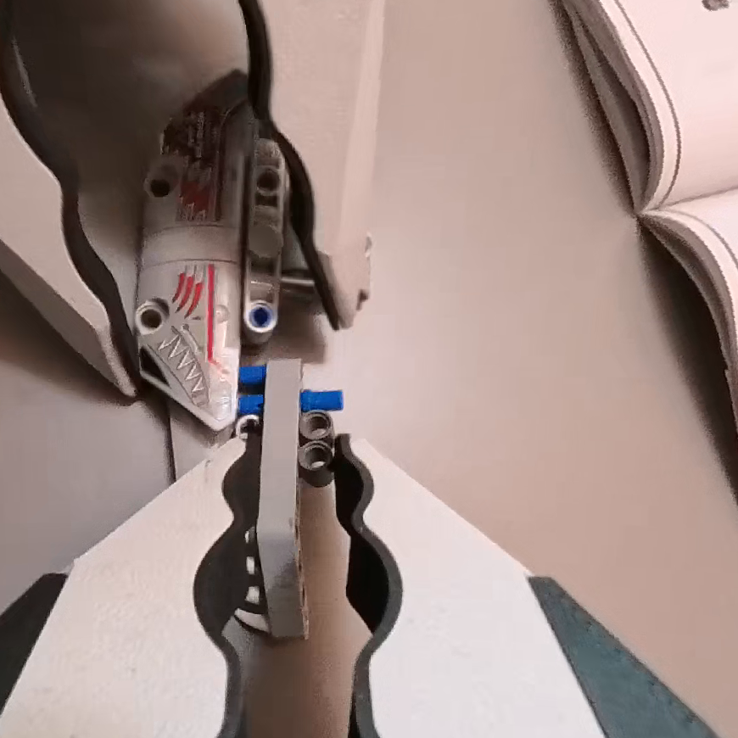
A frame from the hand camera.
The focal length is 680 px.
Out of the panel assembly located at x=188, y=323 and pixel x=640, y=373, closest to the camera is the panel assembly located at x=188, y=323.
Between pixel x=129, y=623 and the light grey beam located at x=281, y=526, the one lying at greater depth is the light grey beam located at x=281, y=526.
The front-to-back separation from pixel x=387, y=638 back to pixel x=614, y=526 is 4.0 inches.
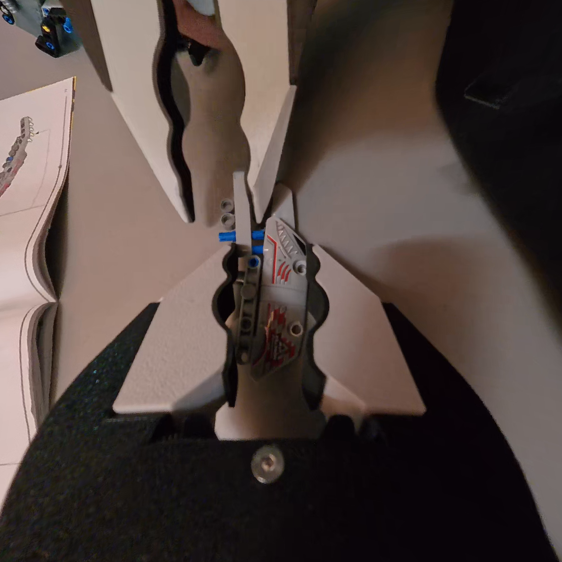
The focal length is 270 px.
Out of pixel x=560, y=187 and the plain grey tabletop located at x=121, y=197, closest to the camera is pixel x=560, y=187.
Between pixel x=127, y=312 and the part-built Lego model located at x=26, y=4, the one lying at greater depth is the part-built Lego model located at x=26, y=4.
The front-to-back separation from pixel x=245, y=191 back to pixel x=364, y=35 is 1.5 inches.
